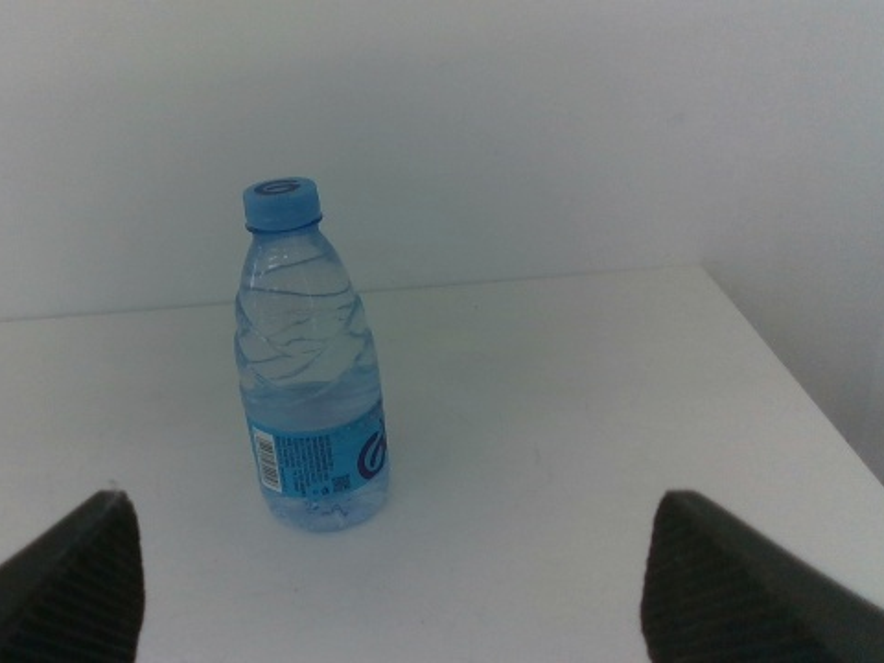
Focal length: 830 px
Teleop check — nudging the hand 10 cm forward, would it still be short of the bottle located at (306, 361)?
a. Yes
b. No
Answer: a.
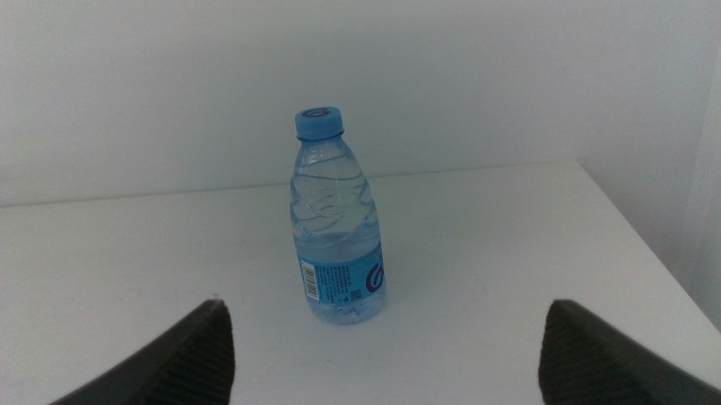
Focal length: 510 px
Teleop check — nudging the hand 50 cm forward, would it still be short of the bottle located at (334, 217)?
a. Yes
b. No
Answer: b.
